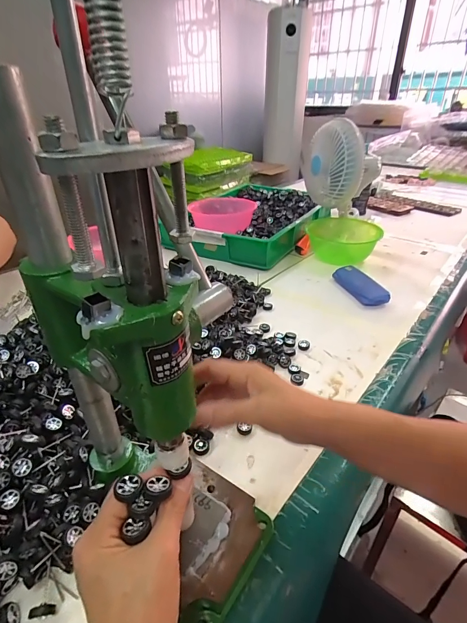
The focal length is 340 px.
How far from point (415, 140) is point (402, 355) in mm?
2185

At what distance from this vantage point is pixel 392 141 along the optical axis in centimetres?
217.3

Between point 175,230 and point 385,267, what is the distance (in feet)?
2.59

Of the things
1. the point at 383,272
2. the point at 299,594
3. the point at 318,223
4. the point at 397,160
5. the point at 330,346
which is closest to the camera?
the point at 299,594

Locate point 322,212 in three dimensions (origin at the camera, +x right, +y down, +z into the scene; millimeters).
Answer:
(283, -313, 1079)

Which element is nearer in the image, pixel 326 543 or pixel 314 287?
pixel 326 543

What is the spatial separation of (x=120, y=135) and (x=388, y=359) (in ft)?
1.77

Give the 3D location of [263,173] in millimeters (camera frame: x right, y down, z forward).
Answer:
(225, -1029, 2544)

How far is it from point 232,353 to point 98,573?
33.2cm

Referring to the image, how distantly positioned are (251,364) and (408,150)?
232.6 cm

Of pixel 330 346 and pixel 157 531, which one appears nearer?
pixel 157 531

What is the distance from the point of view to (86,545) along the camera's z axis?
0.718ft

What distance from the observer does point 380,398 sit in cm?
49.6

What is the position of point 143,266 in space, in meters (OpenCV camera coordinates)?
(-0.046, -0.023, 0.173)

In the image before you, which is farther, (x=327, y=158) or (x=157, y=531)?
(x=327, y=158)

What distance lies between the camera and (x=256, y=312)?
66.7cm

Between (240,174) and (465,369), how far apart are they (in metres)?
1.76

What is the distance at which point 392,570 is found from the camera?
2.701 feet

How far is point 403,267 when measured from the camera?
863mm

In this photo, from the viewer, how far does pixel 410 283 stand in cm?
81.1

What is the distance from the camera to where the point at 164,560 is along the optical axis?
219 millimetres

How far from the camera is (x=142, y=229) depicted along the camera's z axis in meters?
0.16

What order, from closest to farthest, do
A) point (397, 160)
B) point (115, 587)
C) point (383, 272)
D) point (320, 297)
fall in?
point (115, 587) < point (320, 297) < point (383, 272) < point (397, 160)
